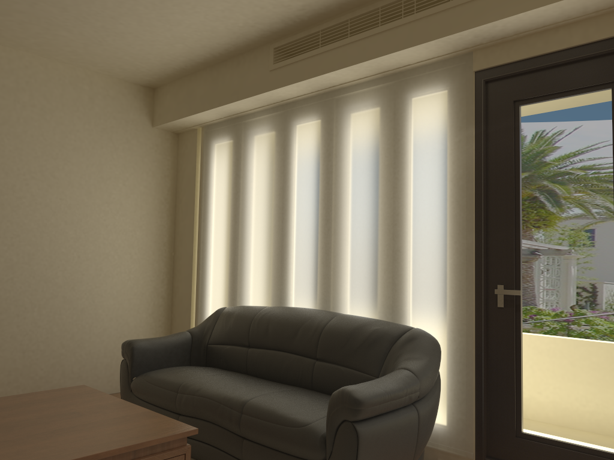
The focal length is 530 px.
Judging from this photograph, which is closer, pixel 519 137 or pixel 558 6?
pixel 558 6

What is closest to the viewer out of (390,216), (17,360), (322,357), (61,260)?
(322,357)

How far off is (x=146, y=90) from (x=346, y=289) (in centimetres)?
303

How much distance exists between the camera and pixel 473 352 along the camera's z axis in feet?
10.5

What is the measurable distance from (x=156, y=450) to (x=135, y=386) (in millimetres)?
1627

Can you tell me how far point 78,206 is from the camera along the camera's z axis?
481 centimetres

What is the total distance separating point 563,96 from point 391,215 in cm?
127

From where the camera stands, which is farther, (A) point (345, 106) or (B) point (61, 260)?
(B) point (61, 260)

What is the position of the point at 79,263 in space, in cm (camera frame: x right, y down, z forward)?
(-206, 31, 480)

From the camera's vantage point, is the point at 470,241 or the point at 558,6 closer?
the point at 558,6

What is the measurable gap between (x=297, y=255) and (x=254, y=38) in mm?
1738

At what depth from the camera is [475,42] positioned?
10.5 ft

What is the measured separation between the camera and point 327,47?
3774mm

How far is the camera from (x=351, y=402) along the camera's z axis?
8.24ft

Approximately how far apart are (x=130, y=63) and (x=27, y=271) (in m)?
2.01

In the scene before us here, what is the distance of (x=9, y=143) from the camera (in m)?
4.42

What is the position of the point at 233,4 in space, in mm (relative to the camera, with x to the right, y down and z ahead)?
(-500, -1536, 3619)

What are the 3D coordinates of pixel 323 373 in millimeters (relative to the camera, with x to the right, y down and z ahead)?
(105, 917, 3397)

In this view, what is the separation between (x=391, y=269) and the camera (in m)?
3.63

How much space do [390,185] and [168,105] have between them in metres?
2.62

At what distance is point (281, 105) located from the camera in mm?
4498

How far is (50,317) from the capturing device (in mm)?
4609

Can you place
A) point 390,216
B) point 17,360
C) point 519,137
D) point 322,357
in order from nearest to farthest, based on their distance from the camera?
point 519,137
point 322,357
point 390,216
point 17,360
